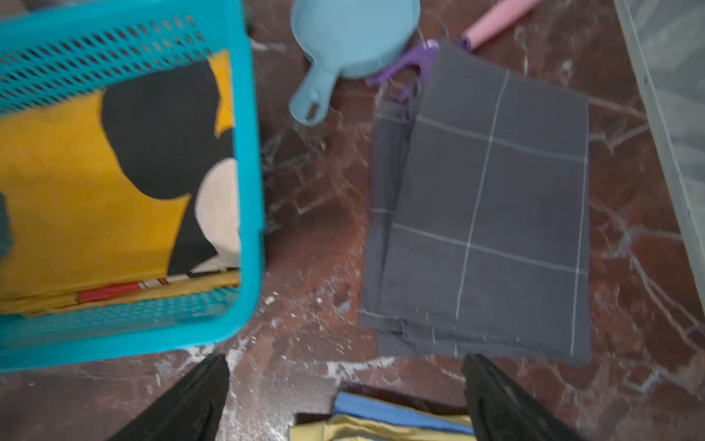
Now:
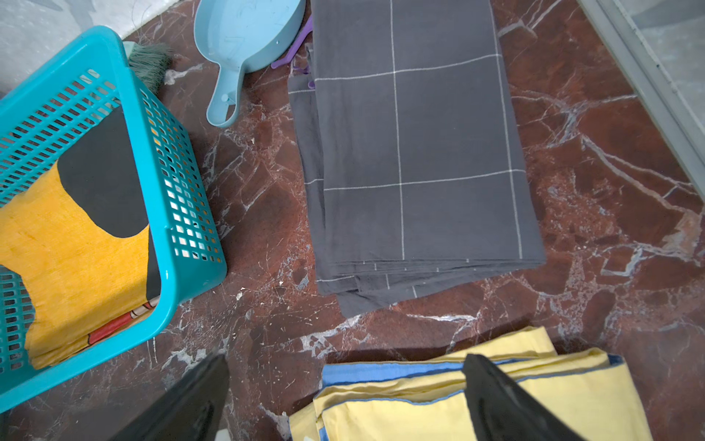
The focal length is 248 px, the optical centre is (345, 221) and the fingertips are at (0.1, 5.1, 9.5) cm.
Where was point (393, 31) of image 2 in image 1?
[500, 101]
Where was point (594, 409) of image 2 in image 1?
out of view
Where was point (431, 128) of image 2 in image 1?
[511, 204]
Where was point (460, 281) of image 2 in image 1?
[500, 354]
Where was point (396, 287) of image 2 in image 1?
[440, 342]
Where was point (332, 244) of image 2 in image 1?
[389, 281]
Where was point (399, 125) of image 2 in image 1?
[482, 188]
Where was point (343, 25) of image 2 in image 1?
[458, 78]
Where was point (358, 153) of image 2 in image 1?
[436, 201]
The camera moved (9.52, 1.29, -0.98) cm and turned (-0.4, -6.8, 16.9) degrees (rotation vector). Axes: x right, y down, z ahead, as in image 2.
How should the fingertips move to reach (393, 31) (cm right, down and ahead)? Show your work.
Same point in image 1: (500, 101)
Lens distortion: small
Corrected for the turn = (500, 101) rotated by (0.4, 6.8, -16.9) degrees = (498, 42)
Shift in x = 498 − 393 = 105 px
Pixels from centre = 498 − 345 = 153 px
Depth = (focal length × move right − pixels from centre × move ahead) ÷ shift = (248 × 9.52 − 153 × (-0.98)) ÷ 105 = (2360.96 − (-149.94)) ÷ 105 = 2510.9 ÷ 105 = 23.9 cm
Right of the camera ≈ 4.6 cm
Down from the camera ≈ -17.1 cm
Offset = (right, down, depth) − fingertips = (4.6, -17.1, 23.9) − (0.1, 5.1, 9.5) = (4.5, -22.2, 14.4) cm
Is that point where the fingertips would close? no
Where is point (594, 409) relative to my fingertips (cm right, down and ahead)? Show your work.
Same point in image 1: out of view, so can't triangulate
Estimated depth ≈ 18.3 cm
Right of the camera ≈ 18.5 cm
Down from the camera ≈ 13.0 cm
Offset = (right, down, depth) − fingertips = (18.5, 13.0, 18.3) − (0.1, 5.1, 9.5) = (18.4, 7.9, 8.8) cm
Is that point where the fingertips would close? no
